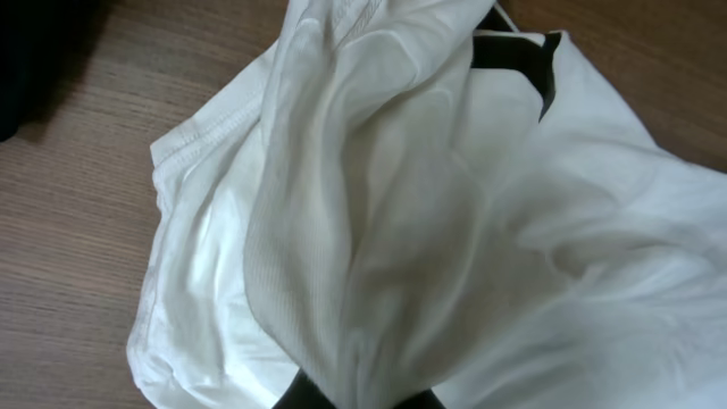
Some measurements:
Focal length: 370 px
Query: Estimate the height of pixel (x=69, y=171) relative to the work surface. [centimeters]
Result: 0.0 cm.
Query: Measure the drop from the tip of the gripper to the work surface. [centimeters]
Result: 12.9 cm.
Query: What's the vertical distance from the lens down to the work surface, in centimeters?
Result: 21.2 cm.
